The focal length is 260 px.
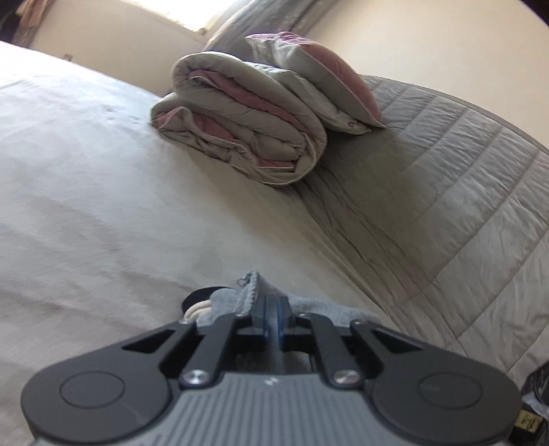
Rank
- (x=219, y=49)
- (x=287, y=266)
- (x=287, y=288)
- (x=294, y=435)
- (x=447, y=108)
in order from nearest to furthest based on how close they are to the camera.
(x=294, y=435), (x=287, y=288), (x=287, y=266), (x=447, y=108), (x=219, y=49)

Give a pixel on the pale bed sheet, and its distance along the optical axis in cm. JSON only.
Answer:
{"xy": [103, 178], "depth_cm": 28.4}

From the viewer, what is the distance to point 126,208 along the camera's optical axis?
0.275 m

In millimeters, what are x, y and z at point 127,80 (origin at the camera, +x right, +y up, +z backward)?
(-1089, 1228, -1441)

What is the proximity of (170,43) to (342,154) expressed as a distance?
1685 mm

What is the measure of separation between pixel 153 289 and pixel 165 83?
1.989 m

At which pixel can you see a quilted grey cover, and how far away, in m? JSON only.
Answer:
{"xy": [453, 178], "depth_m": 0.515}

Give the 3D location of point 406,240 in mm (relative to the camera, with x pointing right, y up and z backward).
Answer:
(315, 3, -541)

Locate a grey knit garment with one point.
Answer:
[223, 304]

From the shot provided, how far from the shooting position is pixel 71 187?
0.233m

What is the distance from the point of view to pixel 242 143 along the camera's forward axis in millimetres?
642

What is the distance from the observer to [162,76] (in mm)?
1537

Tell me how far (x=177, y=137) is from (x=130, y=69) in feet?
5.149

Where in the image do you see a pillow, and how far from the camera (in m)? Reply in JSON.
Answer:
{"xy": [319, 75], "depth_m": 0.588}

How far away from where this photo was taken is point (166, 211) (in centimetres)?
32.2

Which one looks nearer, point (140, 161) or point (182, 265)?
point (182, 265)

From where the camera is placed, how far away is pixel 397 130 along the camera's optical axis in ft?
2.270

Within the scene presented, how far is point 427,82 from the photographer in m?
0.709

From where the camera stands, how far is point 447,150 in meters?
0.552

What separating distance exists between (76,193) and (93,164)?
0.085 metres

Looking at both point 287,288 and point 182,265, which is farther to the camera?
point 287,288
